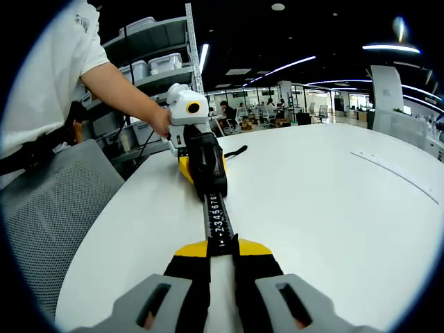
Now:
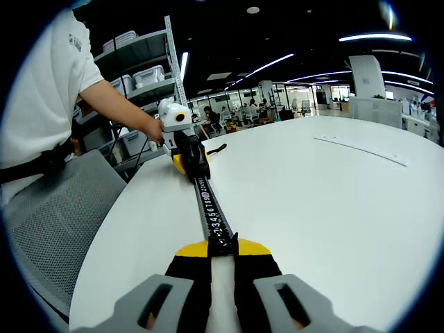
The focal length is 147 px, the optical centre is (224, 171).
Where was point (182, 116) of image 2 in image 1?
[196, 106]
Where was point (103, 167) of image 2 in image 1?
[98, 160]
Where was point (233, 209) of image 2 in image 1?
hidden
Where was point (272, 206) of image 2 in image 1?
[317, 261]
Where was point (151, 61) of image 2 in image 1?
[169, 49]
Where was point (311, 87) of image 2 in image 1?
[329, 92]
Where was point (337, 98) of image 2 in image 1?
[355, 107]
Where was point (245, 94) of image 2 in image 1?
[263, 93]
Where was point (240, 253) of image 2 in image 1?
on the gripper
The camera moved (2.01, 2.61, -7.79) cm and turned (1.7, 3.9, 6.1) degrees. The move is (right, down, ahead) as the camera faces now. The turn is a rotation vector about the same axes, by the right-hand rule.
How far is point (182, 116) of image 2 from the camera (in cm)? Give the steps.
In image 1: (196, 106)
Lens distortion: too large to triangulate
Depth by eye ~ 32.5 cm
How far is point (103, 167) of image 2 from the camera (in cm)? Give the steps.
In image 1: (98, 160)
Lens distortion: too large to triangulate
Depth by eye ~ 32.4 cm
